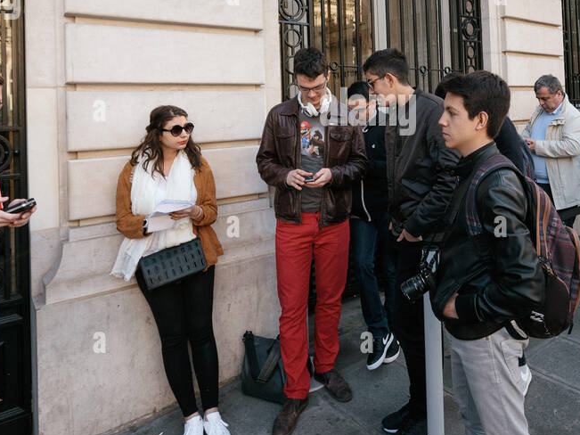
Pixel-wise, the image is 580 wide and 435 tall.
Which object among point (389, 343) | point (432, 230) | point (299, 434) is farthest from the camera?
point (389, 343)

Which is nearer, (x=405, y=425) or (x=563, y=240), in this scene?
(x=563, y=240)

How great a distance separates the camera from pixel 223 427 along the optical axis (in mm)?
3221

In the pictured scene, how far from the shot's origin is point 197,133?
3.71 metres

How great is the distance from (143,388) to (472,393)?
91.5 inches

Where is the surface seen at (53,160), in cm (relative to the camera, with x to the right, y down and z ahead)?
(-149, -40, 339)

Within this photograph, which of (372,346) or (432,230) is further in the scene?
(372,346)

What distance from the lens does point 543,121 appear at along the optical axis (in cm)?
479

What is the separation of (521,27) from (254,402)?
5.64m

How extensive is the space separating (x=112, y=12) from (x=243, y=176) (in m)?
1.48

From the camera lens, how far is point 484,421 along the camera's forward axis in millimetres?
2005

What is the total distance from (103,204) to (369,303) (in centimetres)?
211

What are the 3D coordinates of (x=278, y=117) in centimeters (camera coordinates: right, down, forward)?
(-6, -72, 339)

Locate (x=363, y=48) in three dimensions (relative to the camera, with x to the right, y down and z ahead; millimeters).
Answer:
(813, -1855, 4999)

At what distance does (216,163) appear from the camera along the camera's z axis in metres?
3.82

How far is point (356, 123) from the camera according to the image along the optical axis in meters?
3.47

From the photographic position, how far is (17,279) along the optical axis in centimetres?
350

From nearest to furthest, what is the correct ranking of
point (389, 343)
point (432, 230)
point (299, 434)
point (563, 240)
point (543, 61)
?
point (563, 240)
point (432, 230)
point (299, 434)
point (389, 343)
point (543, 61)

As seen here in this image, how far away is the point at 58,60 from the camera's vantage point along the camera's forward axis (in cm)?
330

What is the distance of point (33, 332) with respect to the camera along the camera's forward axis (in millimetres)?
3372

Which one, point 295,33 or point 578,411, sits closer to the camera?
point 578,411

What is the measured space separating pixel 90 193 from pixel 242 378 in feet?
5.43

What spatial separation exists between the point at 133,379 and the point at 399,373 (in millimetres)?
1850
